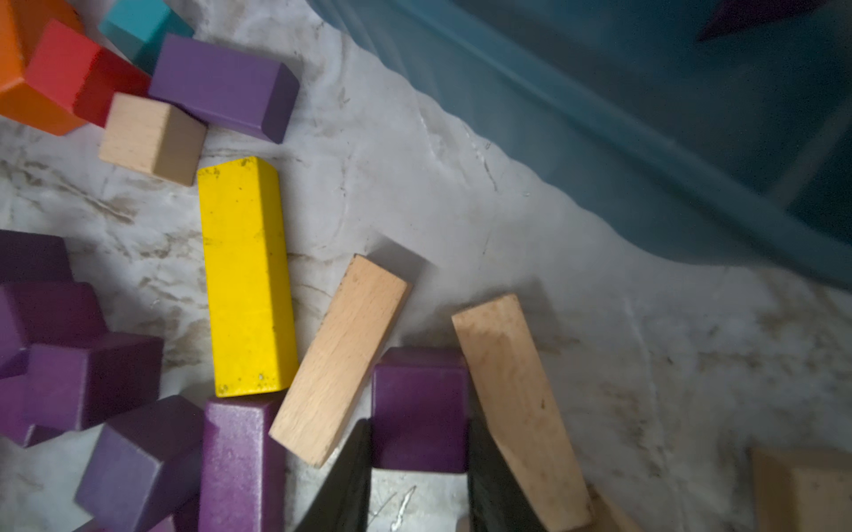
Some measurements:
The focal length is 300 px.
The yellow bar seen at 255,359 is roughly 32 mm across.
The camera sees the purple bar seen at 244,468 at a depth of 117 mm.
